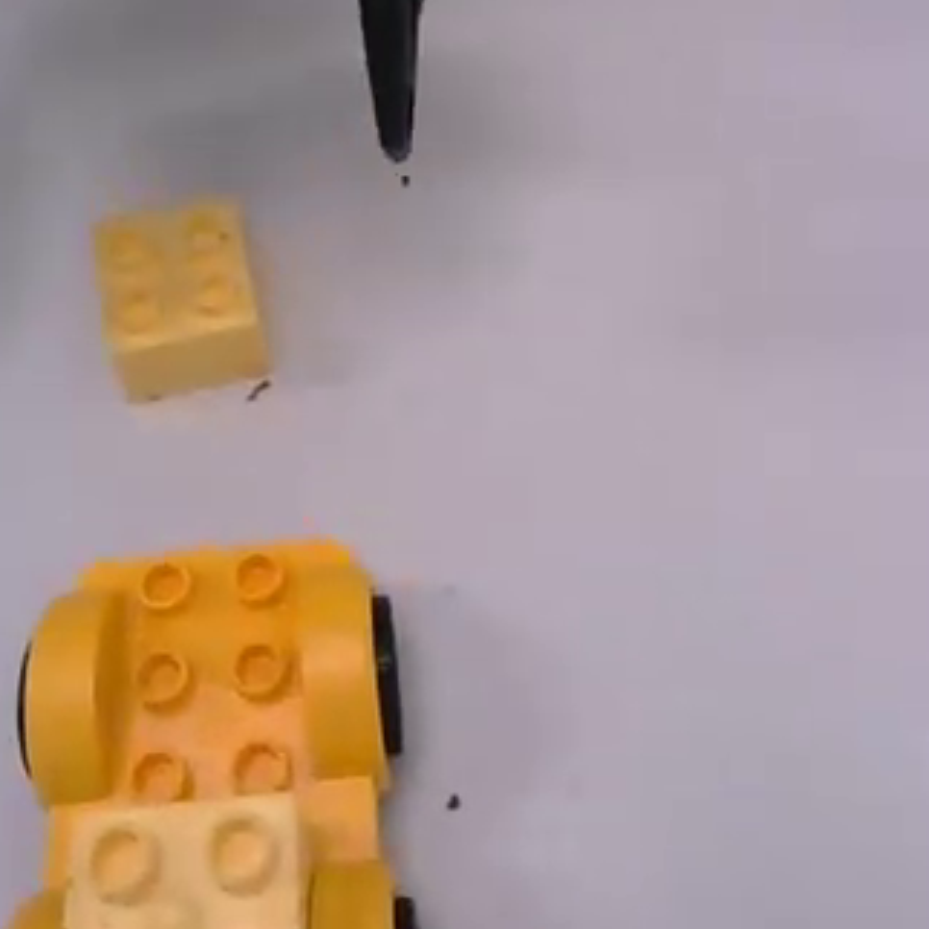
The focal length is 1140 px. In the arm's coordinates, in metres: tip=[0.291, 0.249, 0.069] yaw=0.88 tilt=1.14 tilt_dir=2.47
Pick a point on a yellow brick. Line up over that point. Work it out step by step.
Yellow brick: at (186, 895)
Going straight down, the gripper lands at: (432, 924)
Error right in the picture ≈ -0.032 m
Error up in the picture ≈ -0.001 m
Picture right, in the arm's axes = (cos(yaw), sin(yaw)) = (cos(0.88), sin(0.88)) = (0.637, 0.771)
Picture up, in the arm's axes = (-sin(yaw), cos(yaw)) = (-0.771, 0.637)
Move = error right * picture right + error up * picture up = -0.032 * (0.637, 0.771) + (-0.001) * (-0.771, 0.637) = (-0.020, -0.025) m
Goal = tip + move = (0.291, 0.249) + (-0.020, -0.025) = (0.271, 0.224) m
Distance to move = sqrt((-0.020)^2 + (-0.025)^2) = 0.032 m
Already lined up (within 0.02 m)? 0.032 >= 0.02, so no
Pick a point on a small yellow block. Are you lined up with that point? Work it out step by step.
Small yellow block: at (180, 313)
Going straight down, the gripper lands at: (432, 924)
Error right in the picture ≈ -0.050 m
Error up in the picture ≈ 0.112 m
Picture right, in the arm's axes = (cos(yaw), sin(yaw)) = (cos(0.88), sin(0.88)) = (0.637, 0.771)
Picture up, in the arm's axes = (-sin(yaw), cos(yaw)) = (-0.771, 0.637)
Move = error right * picture right + error up * picture up = -0.050 * (0.637, 0.771) + 0.112 * (-0.771, 0.637) = (-0.118, 0.033) m
Goal = tip + move = (0.291, 0.249) + (-0.118, 0.033) = (0.173, 0.282) m
Distance to move = sqrt((-0.118)^2 + 0.033^2) = 0.123 m
Lined up (within 0.02 m)? 0.123 >= 0.02, so no
